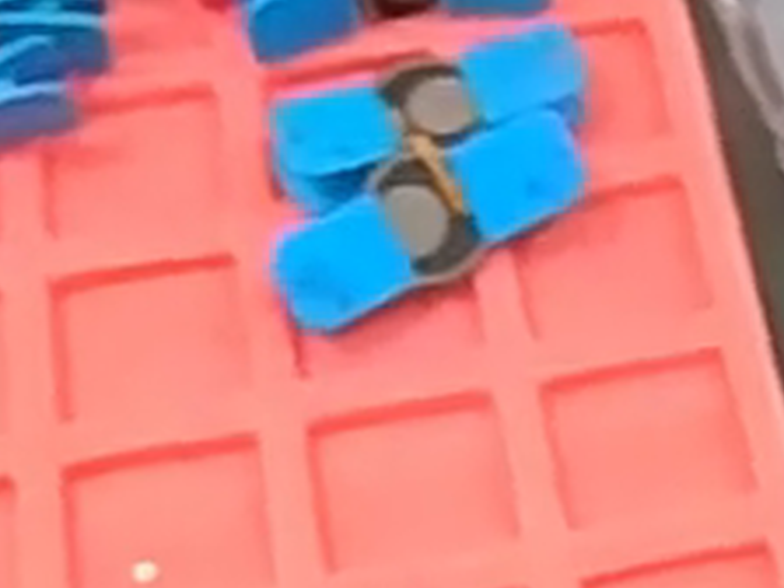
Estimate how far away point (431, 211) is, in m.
0.744
